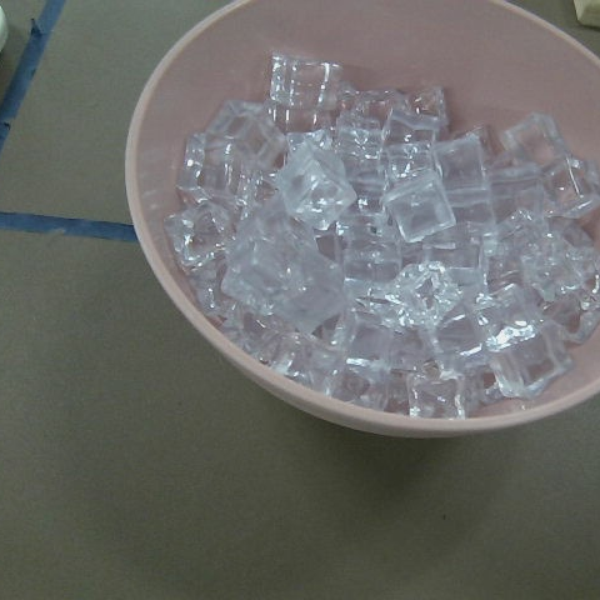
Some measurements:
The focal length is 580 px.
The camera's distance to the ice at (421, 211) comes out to 24 centimeters.
